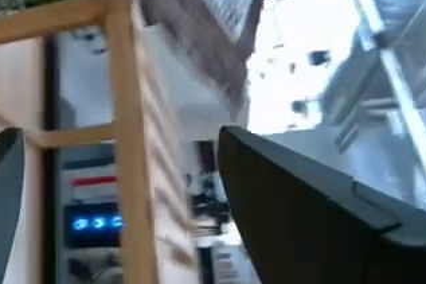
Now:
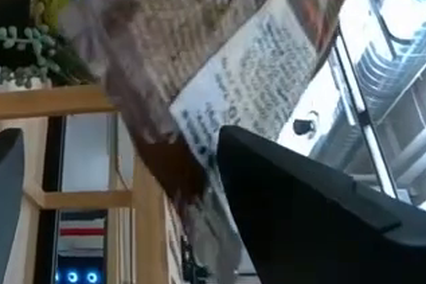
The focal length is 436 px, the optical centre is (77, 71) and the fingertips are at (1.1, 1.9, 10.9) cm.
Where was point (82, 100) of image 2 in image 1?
[62, 17]
